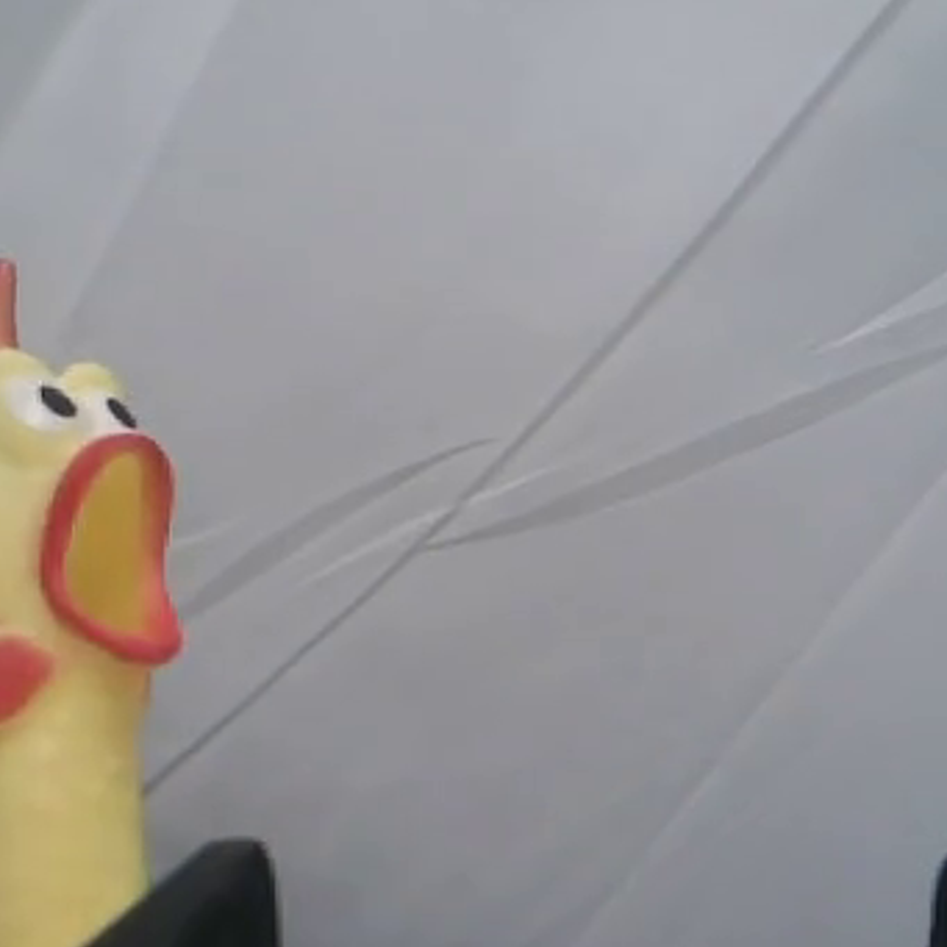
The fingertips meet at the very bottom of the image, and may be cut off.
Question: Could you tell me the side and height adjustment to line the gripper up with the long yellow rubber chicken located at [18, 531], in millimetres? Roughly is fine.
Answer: It needs 89 mm to the left and 5 mm up.

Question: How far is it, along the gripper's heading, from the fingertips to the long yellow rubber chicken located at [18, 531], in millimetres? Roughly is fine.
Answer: 97 mm ahead.

